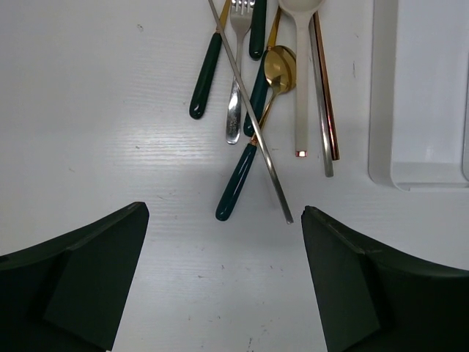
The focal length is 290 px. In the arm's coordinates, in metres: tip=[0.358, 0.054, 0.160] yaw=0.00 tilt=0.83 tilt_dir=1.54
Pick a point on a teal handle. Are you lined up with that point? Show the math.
Teal handle: at (235, 185)
Going straight down, the gripper lands at: (223, 188)
Error right in the picture ≈ 0.011 m
Error up in the picture ≈ 0.004 m
Picture right, in the arm's axes = (cos(yaw), sin(yaw)) = (cos(0.00), sin(0.00)) = (1.000, 0.000)
Picture up, in the arm's axes = (-sin(yaw), cos(yaw)) = (0.000, 1.000)
Move = error right × picture right + error up × picture up = 0.011 × (1.000, 0.000) + 0.004 × (0.000, 1.000) = (0.011, 0.004) m
Target = tip + move = (0.358, 0.054) + (0.011, 0.004) = (0.369, 0.058) m
Distance to move = √(0.011² + 0.004²) = 0.012 m
Lined up (within 0.02 m)? 0.012 < 0.02, so yes
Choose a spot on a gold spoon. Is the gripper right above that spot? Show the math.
Gold spoon: at (281, 64)
Going straight down, the gripper lands at: (223, 188)
Error right in the picture ≈ 0.054 m
Error up in the picture ≈ 0.121 m
Picture right, in the arm's axes = (cos(yaw), sin(yaw)) = (cos(0.00), sin(0.00)) = (1.000, 0.000)
Picture up, in the arm's axes = (-sin(yaw), cos(yaw)) = (0.000, 1.000)
Move = error right × picture right + error up × picture up = 0.054 × (1.000, 0.000) + 0.121 × (0.000, 1.000) = (0.054, 0.121) m
Target = tip + move = (0.358, 0.054) + (0.054, 0.121) = (0.412, 0.175) m
Distance to move = √(0.054² + 0.121²) = 0.133 m
Lined up (within 0.02 m)? 0.133 ≥ 0.02, so no
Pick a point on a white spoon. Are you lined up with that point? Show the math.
White spoon: at (302, 10)
Going straight down, the gripper lands at: (223, 188)
Error right in the picture ≈ 0.070 m
Error up in the picture ≈ 0.165 m
Picture right, in the arm's axes = (cos(yaw), sin(yaw)) = (cos(0.00), sin(0.00)) = (1.000, 0.000)
Picture up, in the arm's axes = (-sin(yaw), cos(yaw)) = (0.000, 1.000)
Move = error right × picture right + error up × picture up = 0.070 × (1.000, 0.000) + 0.165 × (0.000, 1.000) = (0.070, 0.165) m
Target = tip + move = (0.358, 0.054) + (0.070, 0.165) = (0.428, 0.219) m
Distance to move = √(0.070² + 0.165²) = 0.179 m
Lined up (within 0.02 m)? 0.179 ≥ 0.02, so no
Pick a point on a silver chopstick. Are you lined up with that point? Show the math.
Silver chopstick: at (269, 163)
Going straight down, the gripper lands at: (223, 188)
Error right in the picture ≈ 0.043 m
Error up in the picture ≈ 0.026 m
Picture right, in the arm's axes = (cos(yaw), sin(yaw)) = (cos(0.00), sin(0.00)) = (1.000, 0.000)
Picture up, in the arm's axes = (-sin(yaw), cos(yaw)) = (0.000, 1.000)
Move = error right × picture right + error up × picture up = 0.043 × (1.000, 0.000) + 0.026 × (0.000, 1.000) = (0.043, 0.026) m
Target = tip + move = (0.358, 0.054) + (0.043, 0.026) = (0.401, 0.080) m
Distance to move = √(0.043² + 0.026²) = 0.050 m
Lined up (within 0.02 m)? 0.050 ≥ 0.02, so no
